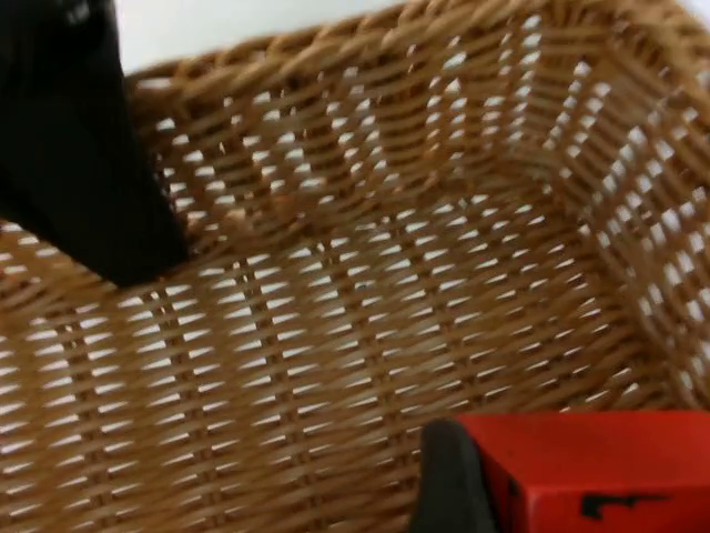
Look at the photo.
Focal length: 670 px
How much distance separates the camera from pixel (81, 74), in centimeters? 14.3 centimeters.
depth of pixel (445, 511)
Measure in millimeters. 82 millimeters.
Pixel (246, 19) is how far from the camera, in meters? 0.390 meters.
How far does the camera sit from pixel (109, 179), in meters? 0.164 meters.
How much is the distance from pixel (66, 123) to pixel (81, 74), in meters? 0.011 meters.
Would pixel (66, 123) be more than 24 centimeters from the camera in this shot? No.
